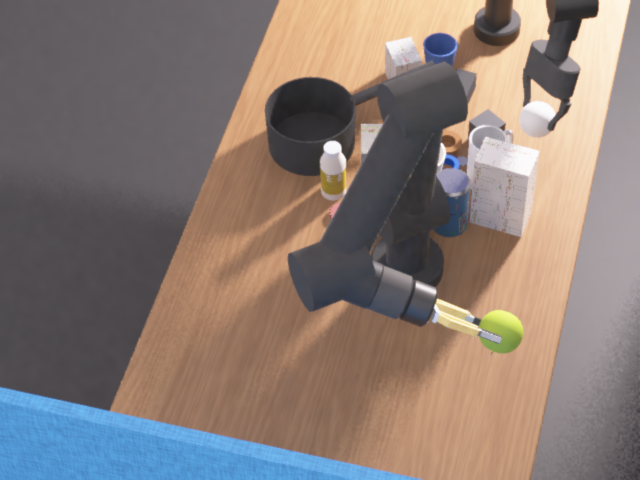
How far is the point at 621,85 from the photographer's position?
3968 mm

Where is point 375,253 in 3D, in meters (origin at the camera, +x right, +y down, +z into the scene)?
(0.098, 0.024, 2.752)

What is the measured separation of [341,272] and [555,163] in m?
0.71

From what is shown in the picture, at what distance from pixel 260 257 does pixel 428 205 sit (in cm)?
36.6

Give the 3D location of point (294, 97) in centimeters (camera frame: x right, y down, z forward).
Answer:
(-4.9, -27.3, 297.6)

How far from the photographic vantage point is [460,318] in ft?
8.14

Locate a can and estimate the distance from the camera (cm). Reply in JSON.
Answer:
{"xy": [456, 200], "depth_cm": 273.1}

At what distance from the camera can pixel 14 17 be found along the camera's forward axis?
4184mm

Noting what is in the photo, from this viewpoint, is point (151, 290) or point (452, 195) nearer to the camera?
point (452, 195)

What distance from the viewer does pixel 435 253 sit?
108.21 inches

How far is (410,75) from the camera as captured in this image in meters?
2.38

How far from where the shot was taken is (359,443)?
8.359 feet

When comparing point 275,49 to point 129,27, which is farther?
point 129,27

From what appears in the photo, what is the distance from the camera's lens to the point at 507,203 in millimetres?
2756

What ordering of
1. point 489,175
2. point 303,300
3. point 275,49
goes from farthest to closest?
point 275,49 → point 489,175 → point 303,300

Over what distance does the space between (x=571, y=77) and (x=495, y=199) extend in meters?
0.26

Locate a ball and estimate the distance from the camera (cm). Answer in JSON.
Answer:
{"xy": [536, 119], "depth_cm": 284.3}

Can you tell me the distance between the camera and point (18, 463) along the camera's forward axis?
80.93 inches

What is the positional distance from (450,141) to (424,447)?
677 millimetres
